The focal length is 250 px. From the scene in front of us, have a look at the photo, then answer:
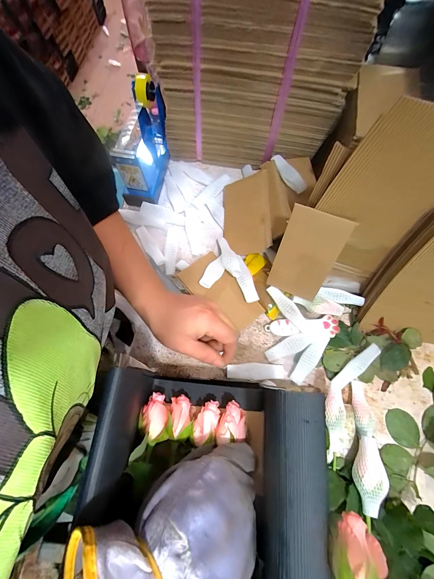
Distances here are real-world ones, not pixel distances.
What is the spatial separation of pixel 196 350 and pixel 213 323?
39mm

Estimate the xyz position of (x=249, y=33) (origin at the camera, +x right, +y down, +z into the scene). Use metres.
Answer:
(0.041, -0.321, 0.316)

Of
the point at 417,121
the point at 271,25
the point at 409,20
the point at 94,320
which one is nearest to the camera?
the point at 94,320

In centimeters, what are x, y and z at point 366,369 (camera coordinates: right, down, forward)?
(23.9, 12.7, 40.3)

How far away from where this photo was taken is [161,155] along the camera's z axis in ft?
1.75

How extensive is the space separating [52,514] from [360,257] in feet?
1.60

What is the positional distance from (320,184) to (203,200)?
241mm

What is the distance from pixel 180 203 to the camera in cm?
51.0

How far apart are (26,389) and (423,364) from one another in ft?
1.69

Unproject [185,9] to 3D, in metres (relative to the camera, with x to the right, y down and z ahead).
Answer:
(-0.038, -0.337, 0.304)

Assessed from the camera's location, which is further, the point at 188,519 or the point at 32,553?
the point at 32,553

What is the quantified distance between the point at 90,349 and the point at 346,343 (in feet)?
1.27

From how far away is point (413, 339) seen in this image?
0.41 metres

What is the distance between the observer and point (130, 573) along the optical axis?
0.16m

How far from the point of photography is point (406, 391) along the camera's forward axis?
39.5cm

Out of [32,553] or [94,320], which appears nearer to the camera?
[94,320]

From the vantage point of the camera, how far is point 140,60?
0.47 meters

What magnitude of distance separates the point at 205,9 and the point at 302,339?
1.529 feet

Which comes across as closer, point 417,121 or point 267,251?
point 417,121

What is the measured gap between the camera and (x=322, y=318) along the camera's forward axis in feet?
1.37

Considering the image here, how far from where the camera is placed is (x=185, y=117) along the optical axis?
449 millimetres

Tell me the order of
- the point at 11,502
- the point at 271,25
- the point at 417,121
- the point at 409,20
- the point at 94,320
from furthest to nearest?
the point at 409,20 → the point at 271,25 → the point at 417,121 → the point at 94,320 → the point at 11,502

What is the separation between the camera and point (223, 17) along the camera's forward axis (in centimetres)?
31.3
